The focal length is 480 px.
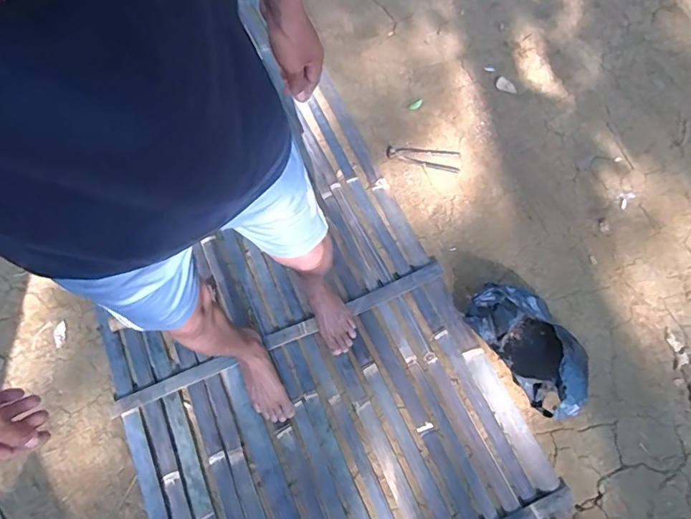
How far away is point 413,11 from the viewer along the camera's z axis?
5.550 feet

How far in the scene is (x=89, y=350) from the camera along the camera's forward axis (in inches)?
47.79

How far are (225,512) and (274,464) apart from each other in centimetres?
14.3

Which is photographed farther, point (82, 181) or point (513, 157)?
point (513, 157)

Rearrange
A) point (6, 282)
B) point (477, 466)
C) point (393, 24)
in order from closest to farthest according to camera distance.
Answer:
point (477, 466)
point (6, 282)
point (393, 24)

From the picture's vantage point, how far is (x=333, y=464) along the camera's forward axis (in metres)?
1.103

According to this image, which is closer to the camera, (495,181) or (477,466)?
(477,466)

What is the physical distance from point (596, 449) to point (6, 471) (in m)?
1.343

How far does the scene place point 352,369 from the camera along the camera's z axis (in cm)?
118.6

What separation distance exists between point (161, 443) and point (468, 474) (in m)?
0.711

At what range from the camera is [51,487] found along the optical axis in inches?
42.88

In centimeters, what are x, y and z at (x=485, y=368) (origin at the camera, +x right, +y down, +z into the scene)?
(34.6, 26.8, 117.9)

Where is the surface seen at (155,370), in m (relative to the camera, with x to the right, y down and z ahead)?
(-0.468, 0.273, 1.181)

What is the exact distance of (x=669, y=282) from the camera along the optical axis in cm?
123.9

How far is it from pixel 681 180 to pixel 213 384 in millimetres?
1387

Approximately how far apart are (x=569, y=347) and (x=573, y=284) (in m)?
0.215

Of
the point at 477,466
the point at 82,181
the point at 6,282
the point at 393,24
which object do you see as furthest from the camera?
the point at 393,24

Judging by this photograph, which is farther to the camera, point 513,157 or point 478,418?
point 513,157

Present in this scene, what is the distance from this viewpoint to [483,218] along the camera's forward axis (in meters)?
1.354

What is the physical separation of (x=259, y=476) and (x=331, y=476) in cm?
16.5

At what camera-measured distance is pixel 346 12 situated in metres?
1.697

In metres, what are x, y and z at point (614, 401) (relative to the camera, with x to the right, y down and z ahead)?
(0.639, 0.336, 1.136)

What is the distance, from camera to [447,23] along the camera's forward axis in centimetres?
165.6
